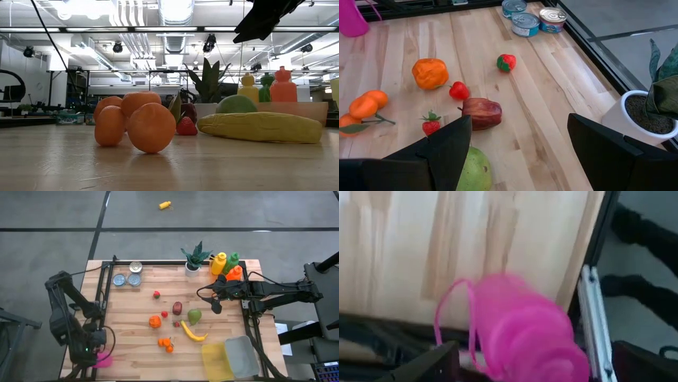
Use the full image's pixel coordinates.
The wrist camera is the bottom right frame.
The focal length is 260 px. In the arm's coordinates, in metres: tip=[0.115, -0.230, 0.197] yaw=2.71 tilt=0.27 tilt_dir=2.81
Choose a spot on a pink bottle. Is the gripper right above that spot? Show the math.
Pink bottle: at (527, 347)
Going straight down, the gripper lands at: (474, 266)
Gap right in the image ≈ 0.013 m
Gap up in the image ≈ -0.027 m
Image right, in the arm's axes = (cos(yaw), sin(yaw)) = (cos(2.71), sin(2.71)) = (-0.908, 0.418)
Image up, in the arm's axes = (-sin(yaw), cos(yaw)) = (-0.418, -0.908)
Move = gap right × image right + gap up × image up = 0.013 × (-0.908, 0.418) + (-0.027) × (-0.418, -0.908) = (-0.001, 0.030) m
New position = tip + move = (0.115, -0.230) + (-0.001, 0.030) = (0.114, -0.200) m
Length of the move = √((-0.001)² + 0.030²) = 0.030 m
Lined up (within 0.02 m)? 0.030 ≥ 0.02, so no
